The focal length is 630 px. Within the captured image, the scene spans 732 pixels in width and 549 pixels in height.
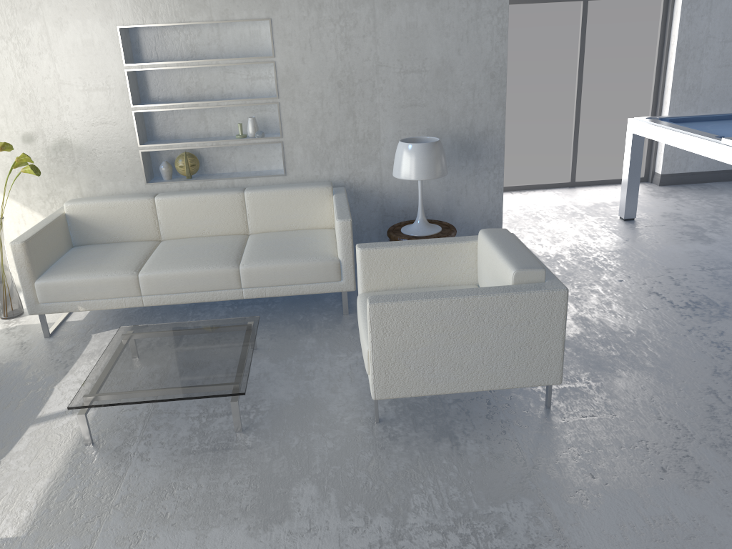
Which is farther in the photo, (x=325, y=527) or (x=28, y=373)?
(x=28, y=373)

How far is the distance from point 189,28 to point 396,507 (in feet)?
10.8

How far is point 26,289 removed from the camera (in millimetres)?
3557

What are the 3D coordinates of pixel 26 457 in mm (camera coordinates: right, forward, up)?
(-1409, 2628, -757)

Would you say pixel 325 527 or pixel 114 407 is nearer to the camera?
pixel 325 527

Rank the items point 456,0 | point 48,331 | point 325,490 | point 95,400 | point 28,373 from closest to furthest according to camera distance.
point 325,490
point 95,400
point 28,373
point 48,331
point 456,0

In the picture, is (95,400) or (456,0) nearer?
(95,400)

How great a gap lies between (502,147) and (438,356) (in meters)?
2.22

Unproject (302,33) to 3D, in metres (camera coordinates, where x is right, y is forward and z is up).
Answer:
(-0.40, 3.96, 1.51)

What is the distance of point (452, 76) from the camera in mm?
4125

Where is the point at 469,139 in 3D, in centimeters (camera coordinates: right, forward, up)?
(70, 428, 91)

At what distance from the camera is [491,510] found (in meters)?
2.21

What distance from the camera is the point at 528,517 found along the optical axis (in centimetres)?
217

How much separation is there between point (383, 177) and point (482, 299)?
6.66 feet

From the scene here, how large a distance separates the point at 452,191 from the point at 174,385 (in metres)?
2.43

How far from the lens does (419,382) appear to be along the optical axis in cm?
259

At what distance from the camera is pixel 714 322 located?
3.45 metres

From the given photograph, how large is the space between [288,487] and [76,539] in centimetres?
74

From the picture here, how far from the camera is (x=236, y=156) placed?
4417mm

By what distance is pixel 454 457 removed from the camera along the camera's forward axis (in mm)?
2491

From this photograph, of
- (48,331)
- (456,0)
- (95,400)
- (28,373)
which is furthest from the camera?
(456,0)

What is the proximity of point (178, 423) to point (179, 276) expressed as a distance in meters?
1.04

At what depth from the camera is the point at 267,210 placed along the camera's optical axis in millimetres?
4102
